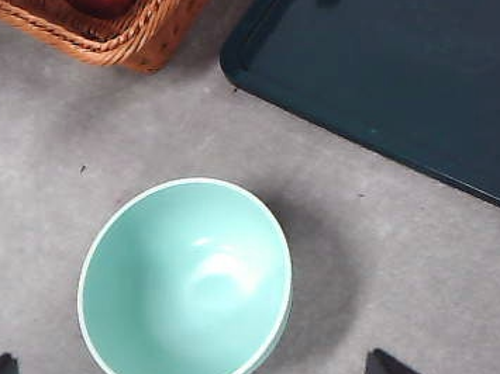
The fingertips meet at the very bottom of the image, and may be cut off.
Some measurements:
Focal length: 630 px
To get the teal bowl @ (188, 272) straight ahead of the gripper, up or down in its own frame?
down
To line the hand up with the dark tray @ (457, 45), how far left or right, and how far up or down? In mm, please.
158 millimeters to the right and 32 millimeters up
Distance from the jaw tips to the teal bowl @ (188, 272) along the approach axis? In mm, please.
about 248 millimeters
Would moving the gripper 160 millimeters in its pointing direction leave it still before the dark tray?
yes
